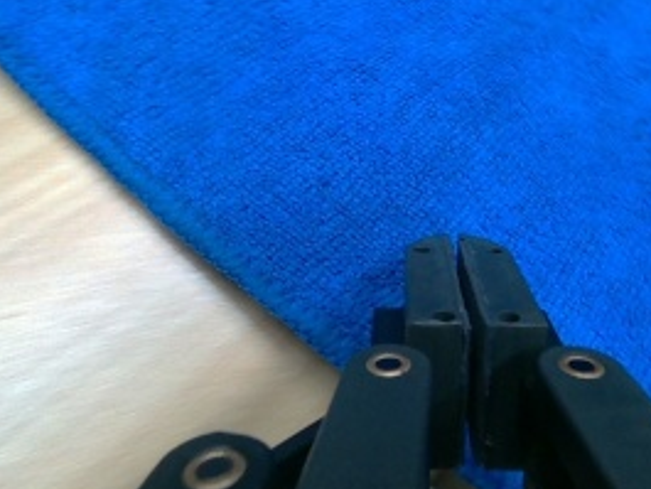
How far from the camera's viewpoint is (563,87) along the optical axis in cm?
16.8

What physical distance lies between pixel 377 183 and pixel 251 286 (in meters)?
0.044

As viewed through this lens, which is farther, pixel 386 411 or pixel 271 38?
pixel 271 38

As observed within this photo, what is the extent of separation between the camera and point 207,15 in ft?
0.496

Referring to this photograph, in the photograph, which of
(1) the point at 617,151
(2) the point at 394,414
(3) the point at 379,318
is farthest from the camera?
(1) the point at 617,151

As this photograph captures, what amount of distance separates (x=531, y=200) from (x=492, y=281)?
0.230 feet

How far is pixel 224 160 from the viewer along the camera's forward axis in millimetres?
127

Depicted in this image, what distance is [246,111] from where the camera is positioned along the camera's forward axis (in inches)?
5.35

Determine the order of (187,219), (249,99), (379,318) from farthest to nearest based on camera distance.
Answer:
(249,99) → (187,219) → (379,318)

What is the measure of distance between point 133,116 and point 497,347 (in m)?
0.098

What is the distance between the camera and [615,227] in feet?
0.478

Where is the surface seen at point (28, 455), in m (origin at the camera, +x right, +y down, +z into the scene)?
(-0.058, 0.042, 0.113)

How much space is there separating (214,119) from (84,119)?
28 millimetres

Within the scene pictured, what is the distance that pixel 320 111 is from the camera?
14.2cm

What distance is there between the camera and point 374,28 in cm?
16.4

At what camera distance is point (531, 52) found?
172 mm

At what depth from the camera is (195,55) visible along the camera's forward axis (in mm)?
142

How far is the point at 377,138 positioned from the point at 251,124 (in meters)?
0.033

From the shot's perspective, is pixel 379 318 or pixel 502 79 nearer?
pixel 379 318

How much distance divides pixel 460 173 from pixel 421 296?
0.073m

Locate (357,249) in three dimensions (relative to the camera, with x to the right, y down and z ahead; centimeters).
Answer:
(0.8, 0.1, 12.5)

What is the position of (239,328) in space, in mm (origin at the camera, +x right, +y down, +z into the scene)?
(-17, 17, 115)
